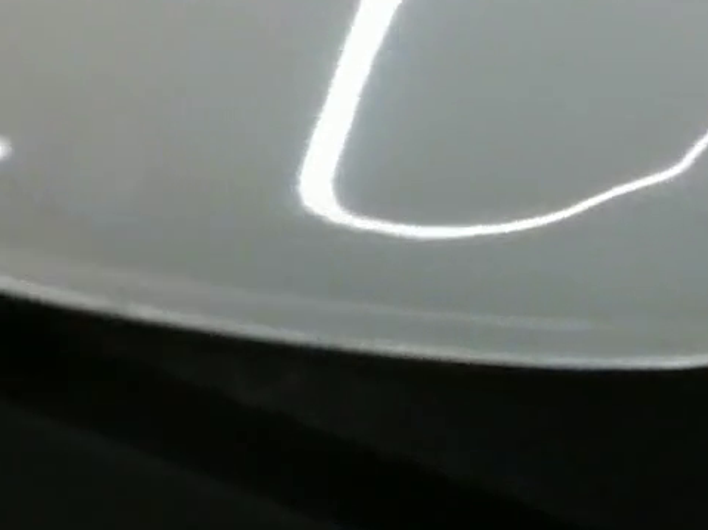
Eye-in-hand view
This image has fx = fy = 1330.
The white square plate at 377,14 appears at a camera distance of 26.9 cm.
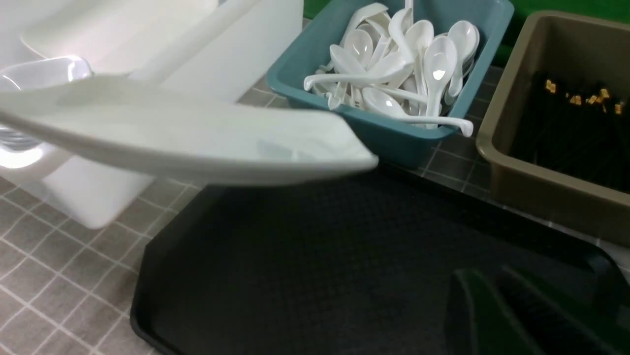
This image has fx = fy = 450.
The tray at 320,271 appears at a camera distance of 45.9 cm.
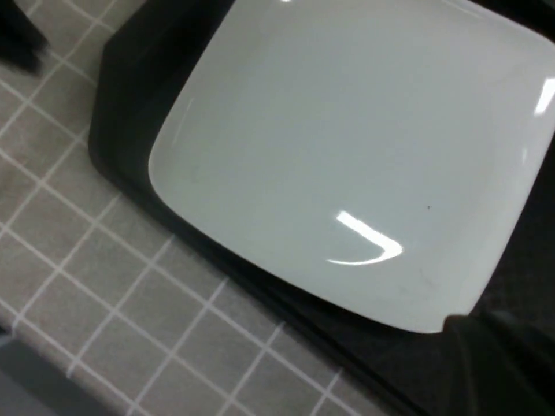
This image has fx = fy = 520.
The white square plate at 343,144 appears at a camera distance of 38.0 cm.
